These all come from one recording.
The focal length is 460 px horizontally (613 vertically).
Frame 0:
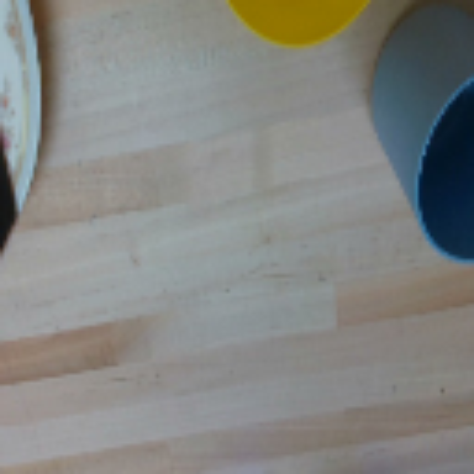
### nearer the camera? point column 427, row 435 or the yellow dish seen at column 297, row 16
yellow dish seen at column 297, row 16

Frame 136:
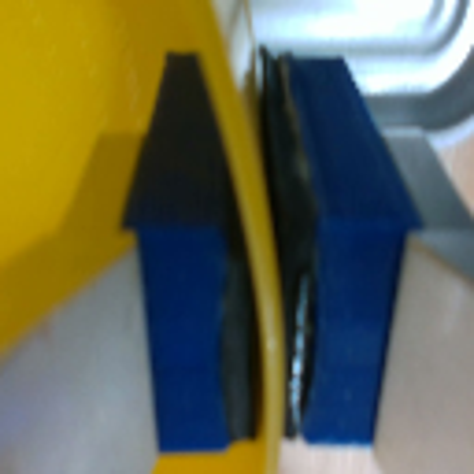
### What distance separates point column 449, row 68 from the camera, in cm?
14.8

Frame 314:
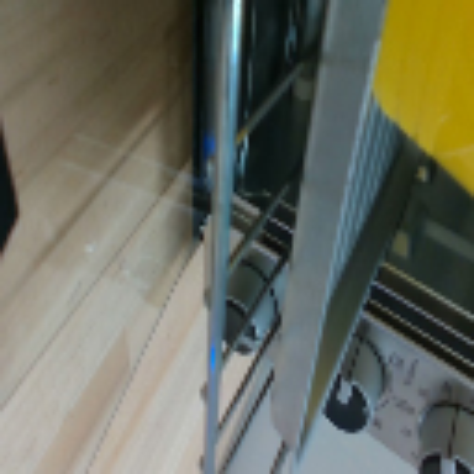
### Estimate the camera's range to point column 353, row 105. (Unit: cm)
10.0

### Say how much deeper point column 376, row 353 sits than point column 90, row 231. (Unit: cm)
5.0

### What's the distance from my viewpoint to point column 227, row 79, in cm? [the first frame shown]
31.3

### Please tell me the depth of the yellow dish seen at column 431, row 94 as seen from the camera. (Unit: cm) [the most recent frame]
11.3

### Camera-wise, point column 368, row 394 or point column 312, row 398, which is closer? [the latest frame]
point column 312, row 398

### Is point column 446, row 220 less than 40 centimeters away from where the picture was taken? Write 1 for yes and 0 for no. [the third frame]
1

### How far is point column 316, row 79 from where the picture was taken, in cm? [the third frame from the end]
31.5

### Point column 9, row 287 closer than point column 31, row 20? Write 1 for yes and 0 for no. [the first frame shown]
0

